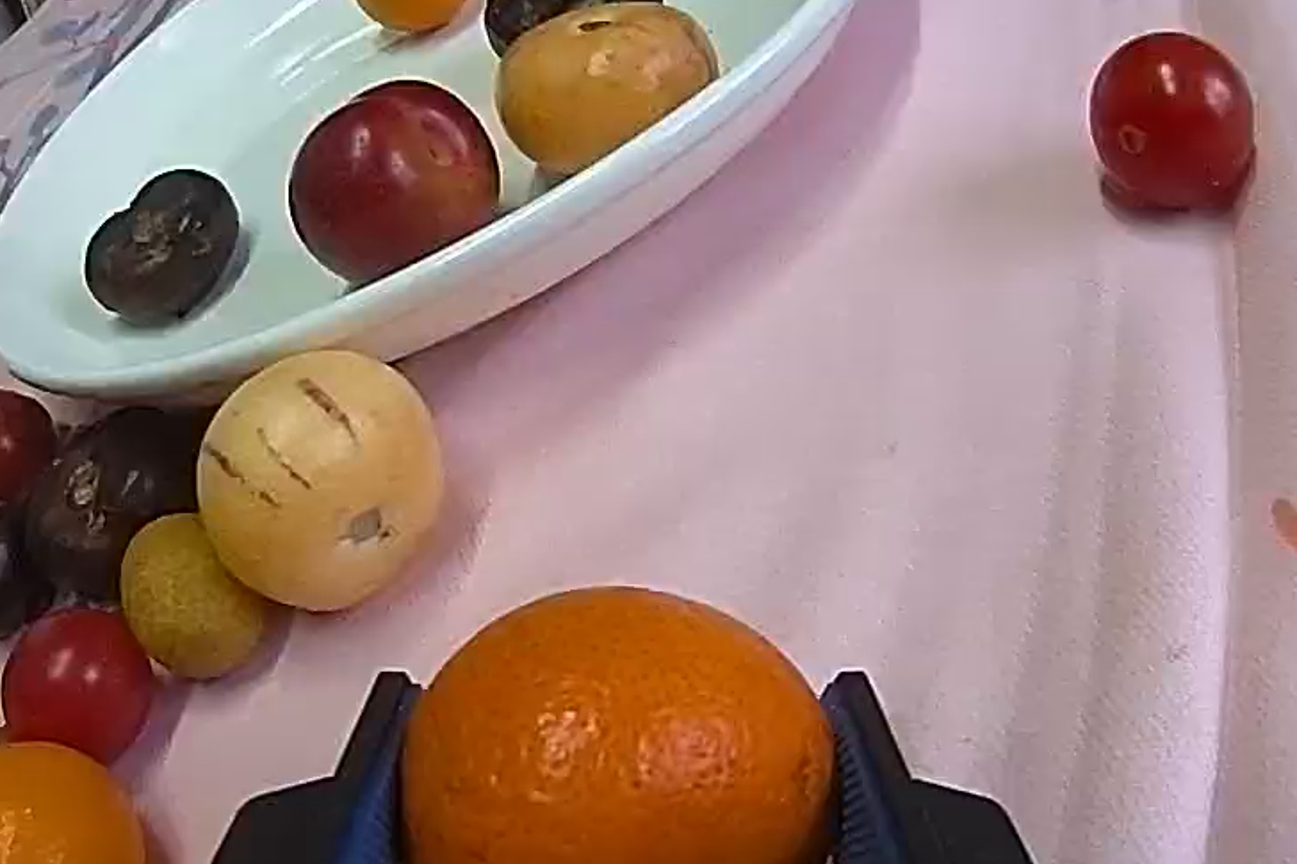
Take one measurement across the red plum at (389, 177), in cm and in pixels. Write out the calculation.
Real span ≈ 4.1 cm
Endpoints: (295, 225), (486, 129)
Span in pixels = √((486 - 295)² + (225 - 129)²) = 214 px
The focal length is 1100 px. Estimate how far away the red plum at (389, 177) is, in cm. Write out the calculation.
Distance = focal length × real span / span in pixels = 1100 × 4.1 / 214 = 21.1 cm
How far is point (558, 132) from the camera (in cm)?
20.3
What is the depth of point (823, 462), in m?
0.17
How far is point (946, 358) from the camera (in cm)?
16.9
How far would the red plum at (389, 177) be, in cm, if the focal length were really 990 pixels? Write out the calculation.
Distance = focal length × real span / span in pixels = 990 × 4.1 / 214 = 19.0 cm
